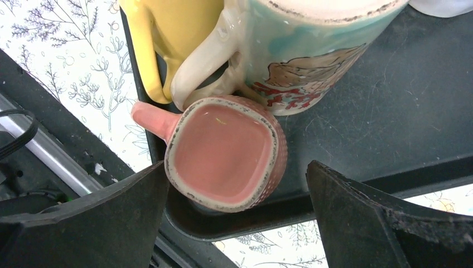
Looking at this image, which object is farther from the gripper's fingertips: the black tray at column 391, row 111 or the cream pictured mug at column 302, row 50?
The black tray.
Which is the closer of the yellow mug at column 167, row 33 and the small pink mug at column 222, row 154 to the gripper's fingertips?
The small pink mug.
